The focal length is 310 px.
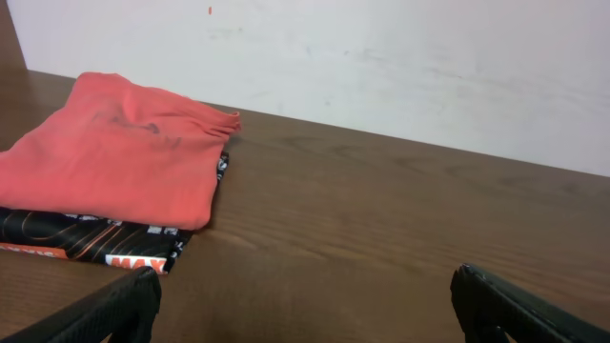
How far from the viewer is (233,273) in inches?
11.37

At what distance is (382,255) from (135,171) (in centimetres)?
27.1

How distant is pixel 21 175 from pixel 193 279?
16.4cm

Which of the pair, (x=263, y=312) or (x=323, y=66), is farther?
(x=323, y=66)

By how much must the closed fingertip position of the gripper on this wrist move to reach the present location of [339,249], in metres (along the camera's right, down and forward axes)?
(0.037, 0.051, 0.245)

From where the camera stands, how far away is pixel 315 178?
0.45 metres

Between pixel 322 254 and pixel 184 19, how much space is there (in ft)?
1.53

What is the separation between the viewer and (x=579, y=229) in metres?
0.46

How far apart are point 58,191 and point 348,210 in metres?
0.30

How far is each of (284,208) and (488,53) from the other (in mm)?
452

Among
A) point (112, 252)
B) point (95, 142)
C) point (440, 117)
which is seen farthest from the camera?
point (440, 117)

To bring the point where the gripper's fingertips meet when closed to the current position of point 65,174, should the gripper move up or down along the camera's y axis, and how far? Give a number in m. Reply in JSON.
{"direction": "up", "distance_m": 0.031}

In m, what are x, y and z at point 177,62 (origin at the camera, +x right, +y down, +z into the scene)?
(-0.240, -0.203, 0.571)

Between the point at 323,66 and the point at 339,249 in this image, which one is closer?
the point at 339,249

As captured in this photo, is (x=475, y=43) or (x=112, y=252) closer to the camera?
(x=112, y=252)

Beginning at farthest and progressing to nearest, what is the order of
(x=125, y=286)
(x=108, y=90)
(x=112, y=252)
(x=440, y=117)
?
1. (x=440, y=117)
2. (x=108, y=90)
3. (x=112, y=252)
4. (x=125, y=286)

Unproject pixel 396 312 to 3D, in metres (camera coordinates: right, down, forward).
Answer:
(0.083, 0.130, 0.284)

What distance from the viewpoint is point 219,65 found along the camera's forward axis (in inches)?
22.45

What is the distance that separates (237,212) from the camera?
14.15 inches

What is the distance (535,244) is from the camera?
16.08 inches

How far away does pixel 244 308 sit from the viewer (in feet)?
0.86

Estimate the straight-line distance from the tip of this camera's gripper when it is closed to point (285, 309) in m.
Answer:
0.19

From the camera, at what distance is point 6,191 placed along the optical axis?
0.24 metres

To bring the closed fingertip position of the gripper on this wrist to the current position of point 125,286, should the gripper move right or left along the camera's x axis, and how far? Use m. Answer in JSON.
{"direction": "left", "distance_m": 0.046}

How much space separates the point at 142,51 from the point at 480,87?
2.053 ft

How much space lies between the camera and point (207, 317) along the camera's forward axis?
24.9 cm

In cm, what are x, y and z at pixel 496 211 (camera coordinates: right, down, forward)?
(28.2, 6.0, 46.0)
